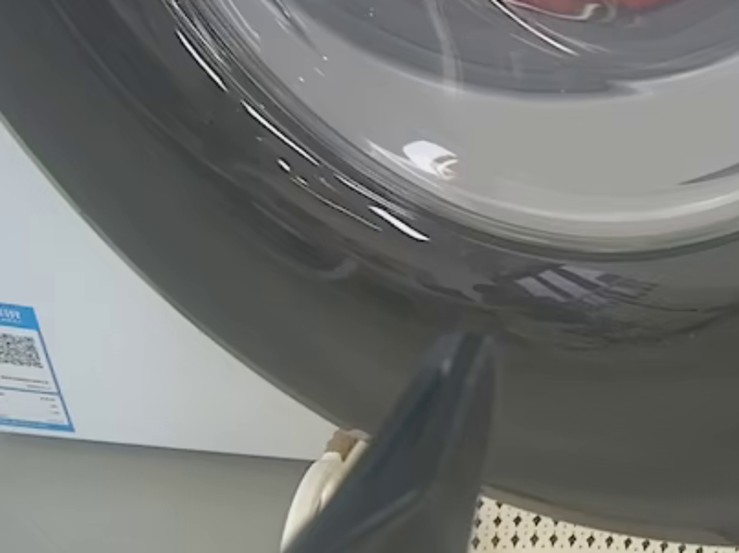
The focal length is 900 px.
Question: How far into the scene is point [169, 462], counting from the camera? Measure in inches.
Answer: Seen from the camera, point [169, 462] lies at a depth of 25.1in.

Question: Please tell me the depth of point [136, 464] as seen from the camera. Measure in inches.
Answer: The depth of point [136, 464] is 25.1in.

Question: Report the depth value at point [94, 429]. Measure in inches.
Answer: In camera coordinates, point [94, 429] has a depth of 24.2in.

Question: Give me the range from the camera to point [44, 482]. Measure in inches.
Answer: The distance between the lens and point [44, 482] is 24.7in.

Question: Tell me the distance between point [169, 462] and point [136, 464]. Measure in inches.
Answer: A straight line from point [169, 462] to point [136, 464] would be 0.8in long.

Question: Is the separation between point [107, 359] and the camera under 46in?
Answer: yes

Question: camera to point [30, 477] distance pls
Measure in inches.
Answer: The scene depth at point [30, 477] is 24.9in.

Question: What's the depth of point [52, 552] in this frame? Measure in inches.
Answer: The z-distance from the camera to point [52, 552] is 23.4in.

